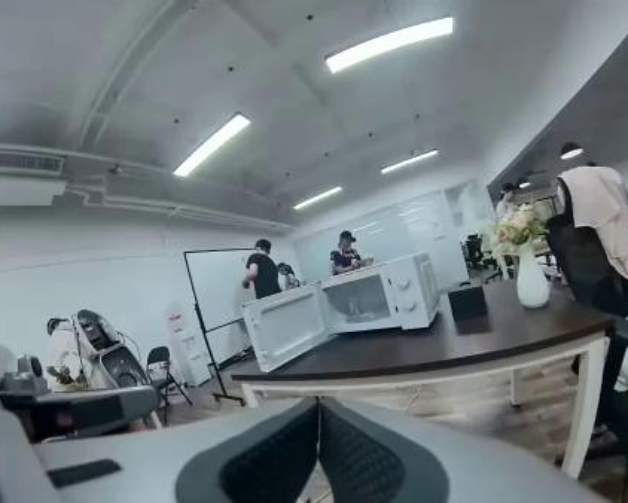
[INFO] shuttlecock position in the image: No shuttlecock visible
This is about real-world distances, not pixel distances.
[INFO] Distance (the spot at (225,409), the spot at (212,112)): 3.92 meters
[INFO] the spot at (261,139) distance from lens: 4.02 meters
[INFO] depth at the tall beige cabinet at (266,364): Not in this picture
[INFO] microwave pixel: (384,295)
